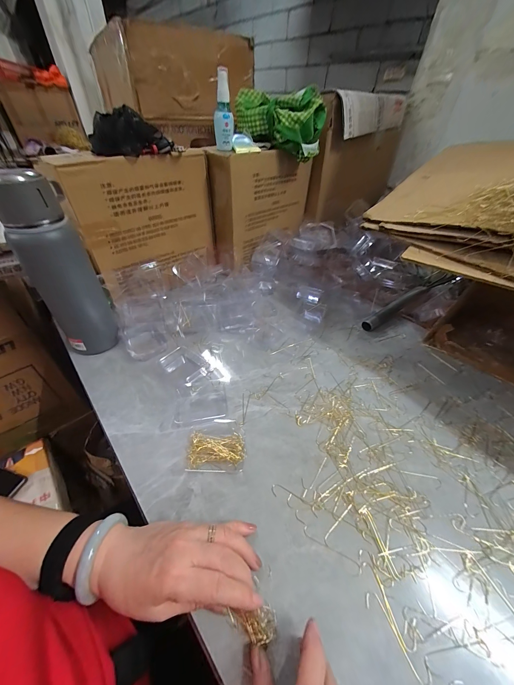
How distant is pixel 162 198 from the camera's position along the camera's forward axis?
516 millimetres

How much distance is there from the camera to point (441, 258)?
1.198 feet

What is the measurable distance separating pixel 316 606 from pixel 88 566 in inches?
8.33

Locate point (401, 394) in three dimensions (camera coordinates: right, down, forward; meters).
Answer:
(0.242, 0.087, 0.425)

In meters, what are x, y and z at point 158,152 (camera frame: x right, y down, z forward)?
(-0.180, -0.348, 0.464)

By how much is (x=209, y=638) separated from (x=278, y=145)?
79.2cm

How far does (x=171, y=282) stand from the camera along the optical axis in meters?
0.605

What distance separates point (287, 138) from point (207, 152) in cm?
18.1

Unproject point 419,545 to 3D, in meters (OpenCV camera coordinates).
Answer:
(0.176, 0.220, 0.274)

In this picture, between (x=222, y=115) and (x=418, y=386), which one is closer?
(x=418, y=386)

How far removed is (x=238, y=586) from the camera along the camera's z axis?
216 millimetres

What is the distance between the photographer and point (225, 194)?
570 mm

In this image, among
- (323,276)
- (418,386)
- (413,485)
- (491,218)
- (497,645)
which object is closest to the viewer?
(497,645)

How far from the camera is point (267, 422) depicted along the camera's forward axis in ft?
1.239

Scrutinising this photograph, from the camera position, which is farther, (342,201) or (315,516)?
(342,201)

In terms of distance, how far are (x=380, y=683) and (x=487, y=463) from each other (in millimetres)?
278

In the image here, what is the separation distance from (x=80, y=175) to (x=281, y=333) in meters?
0.439

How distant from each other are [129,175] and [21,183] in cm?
19.6

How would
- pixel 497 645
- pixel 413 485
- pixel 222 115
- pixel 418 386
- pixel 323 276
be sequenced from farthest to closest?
pixel 323 276 → pixel 222 115 → pixel 418 386 → pixel 413 485 → pixel 497 645

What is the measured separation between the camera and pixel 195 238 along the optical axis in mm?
610

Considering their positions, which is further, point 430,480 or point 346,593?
point 430,480

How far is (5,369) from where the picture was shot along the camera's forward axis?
21.48 inches

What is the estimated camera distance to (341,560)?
0.263 metres
